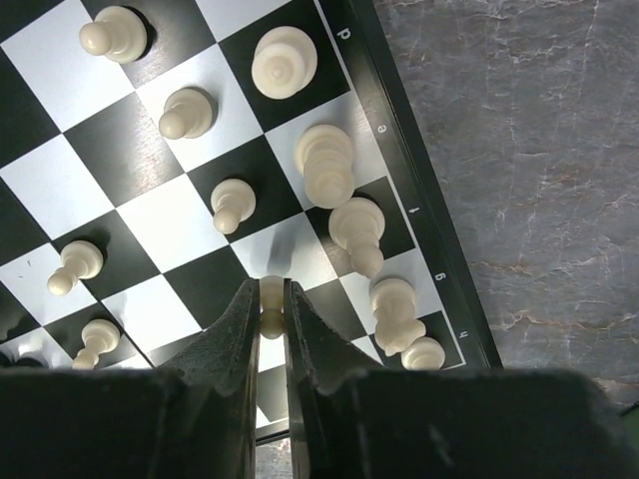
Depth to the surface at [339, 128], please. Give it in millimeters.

The surface at [339, 128] is at a depth of 144 millimeters.

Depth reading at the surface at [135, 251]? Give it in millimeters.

The surface at [135, 251] is at a depth of 163 millimeters.

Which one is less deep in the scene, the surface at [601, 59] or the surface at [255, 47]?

Between the surface at [601, 59] and the surface at [255, 47], the one that comes first in depth is the surface at [255, 47].

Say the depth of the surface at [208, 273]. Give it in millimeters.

The image puts the surface at [208, 273] at a depth of 169 millimeters.

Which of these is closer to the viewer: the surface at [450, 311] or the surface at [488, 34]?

Comparing the surface at [450, 311] with the surface at [488, 34], the nearer to the camera is the surface at [488, 34].

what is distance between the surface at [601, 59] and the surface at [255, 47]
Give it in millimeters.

The real-world distance between the surface at [601, 59] and the surface at [255, 47] is approximately 117 millimeters.

